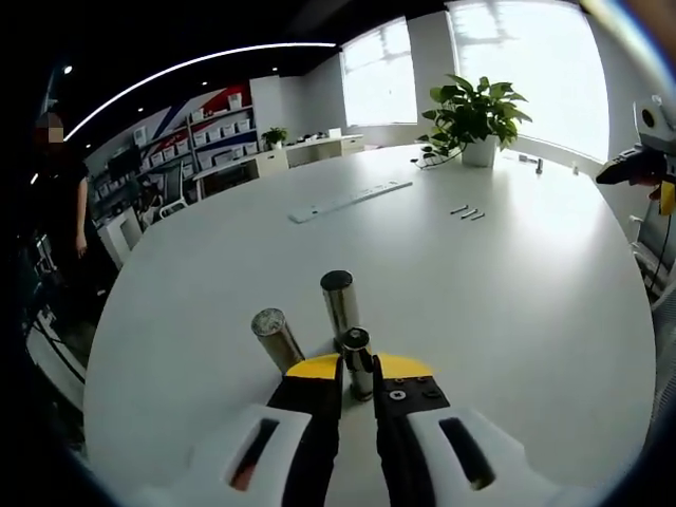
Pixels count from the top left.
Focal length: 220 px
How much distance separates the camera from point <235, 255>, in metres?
0.30
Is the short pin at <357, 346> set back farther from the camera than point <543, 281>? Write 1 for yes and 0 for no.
0
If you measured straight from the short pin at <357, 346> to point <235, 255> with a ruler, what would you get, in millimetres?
279
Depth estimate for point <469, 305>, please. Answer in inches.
7
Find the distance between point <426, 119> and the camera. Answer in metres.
2.49
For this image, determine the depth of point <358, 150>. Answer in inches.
121
